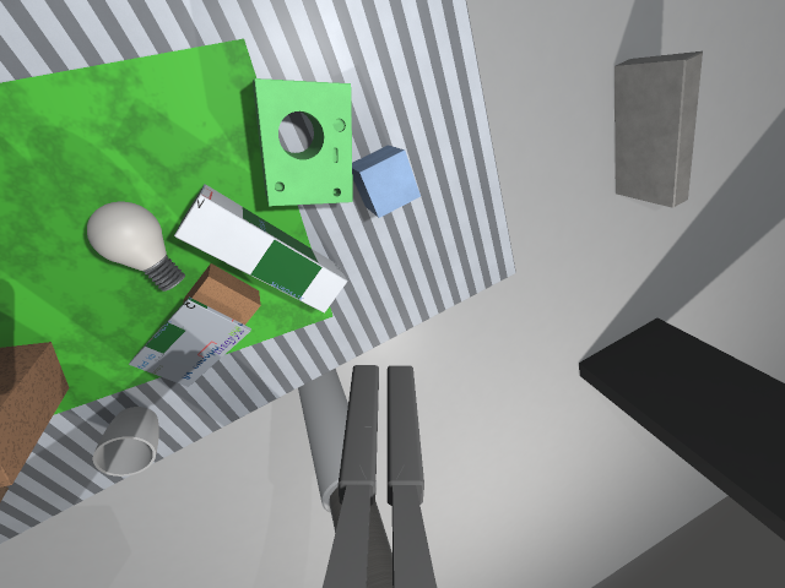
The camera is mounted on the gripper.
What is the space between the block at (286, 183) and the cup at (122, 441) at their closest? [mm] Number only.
279
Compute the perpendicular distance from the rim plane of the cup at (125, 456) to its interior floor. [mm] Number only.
49
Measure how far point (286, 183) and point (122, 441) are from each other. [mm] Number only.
355
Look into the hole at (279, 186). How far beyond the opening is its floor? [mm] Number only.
8
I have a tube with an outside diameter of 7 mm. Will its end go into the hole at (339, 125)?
yes
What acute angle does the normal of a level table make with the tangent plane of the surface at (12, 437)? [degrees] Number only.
0
